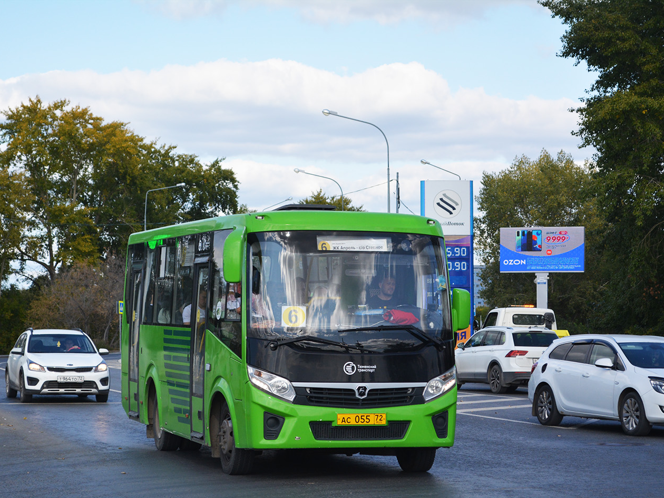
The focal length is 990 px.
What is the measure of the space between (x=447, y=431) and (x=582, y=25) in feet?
89.8

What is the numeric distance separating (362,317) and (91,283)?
59.4 m

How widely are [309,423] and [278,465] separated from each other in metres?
1.95

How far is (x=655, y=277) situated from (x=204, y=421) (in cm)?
2823

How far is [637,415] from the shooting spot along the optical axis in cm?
1500

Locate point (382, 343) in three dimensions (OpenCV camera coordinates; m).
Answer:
(0.51, 0.95, 9.94)

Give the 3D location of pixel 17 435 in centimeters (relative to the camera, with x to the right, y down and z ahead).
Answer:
(-482, 285, 1501)

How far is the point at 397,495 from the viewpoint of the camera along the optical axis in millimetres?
9118

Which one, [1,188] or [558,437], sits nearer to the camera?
[558,437]

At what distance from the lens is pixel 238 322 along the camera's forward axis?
9988mm

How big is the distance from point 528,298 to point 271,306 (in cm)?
7141

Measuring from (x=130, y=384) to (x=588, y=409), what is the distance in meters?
7.36

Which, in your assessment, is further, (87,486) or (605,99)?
(605,99)

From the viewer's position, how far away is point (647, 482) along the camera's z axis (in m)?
10.1

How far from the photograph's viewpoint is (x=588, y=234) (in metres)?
75.0

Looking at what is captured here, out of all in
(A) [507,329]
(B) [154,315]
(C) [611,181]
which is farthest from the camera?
(C) [611,181]

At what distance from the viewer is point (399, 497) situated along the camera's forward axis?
8994 mm

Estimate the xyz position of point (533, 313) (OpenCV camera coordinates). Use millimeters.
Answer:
(6170, 1990, 30450)

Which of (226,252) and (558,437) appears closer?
(226,252)

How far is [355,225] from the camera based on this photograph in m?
10.4

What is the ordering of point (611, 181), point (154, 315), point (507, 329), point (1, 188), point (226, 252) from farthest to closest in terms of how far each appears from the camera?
1. point (1, 188)
2. point (611, 181)
3. point (507, 329)
4. point (154, 315)
5. point (226, 252)

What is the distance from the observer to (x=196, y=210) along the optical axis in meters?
76.7

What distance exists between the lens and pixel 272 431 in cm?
965
